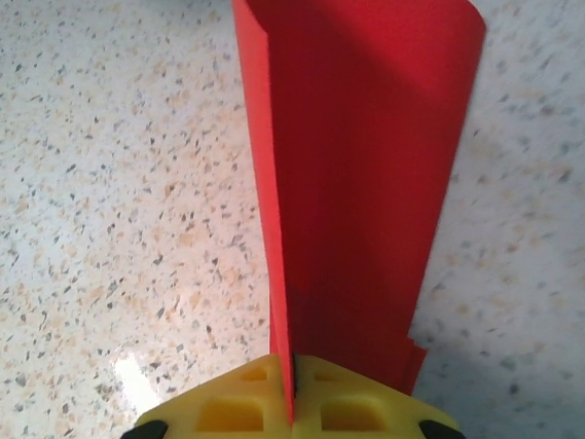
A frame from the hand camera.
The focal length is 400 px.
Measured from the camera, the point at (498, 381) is 95 millimeters away.
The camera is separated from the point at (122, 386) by 118 millimeters.
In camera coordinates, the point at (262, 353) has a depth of 111 millimeters.
